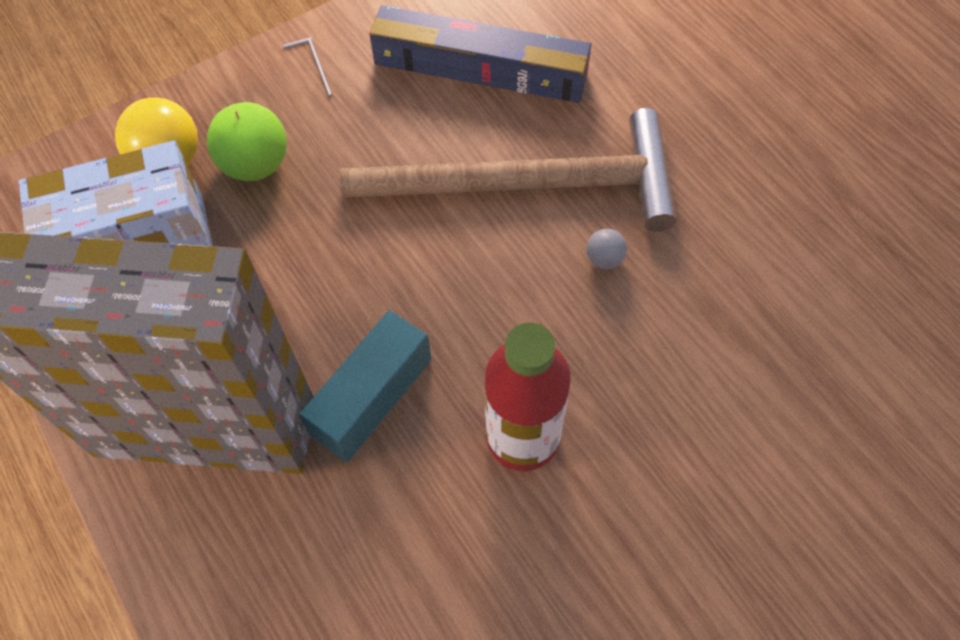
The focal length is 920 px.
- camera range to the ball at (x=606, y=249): 73 centimetres.
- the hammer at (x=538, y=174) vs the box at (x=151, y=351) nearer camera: The box.
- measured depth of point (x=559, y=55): 81 centimetres.
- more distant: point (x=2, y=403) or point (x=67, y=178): Point (x=2, y=403).
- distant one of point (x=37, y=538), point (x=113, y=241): Point (x=37, y=538).
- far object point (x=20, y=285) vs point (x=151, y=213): Point (x=151, y=213).
